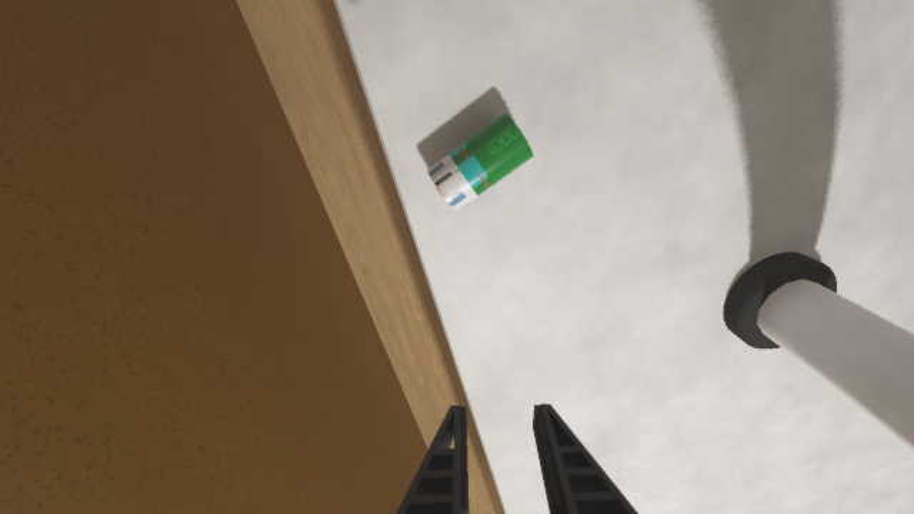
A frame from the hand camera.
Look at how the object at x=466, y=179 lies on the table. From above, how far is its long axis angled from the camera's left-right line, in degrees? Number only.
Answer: 35
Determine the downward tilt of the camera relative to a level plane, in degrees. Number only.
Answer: 64
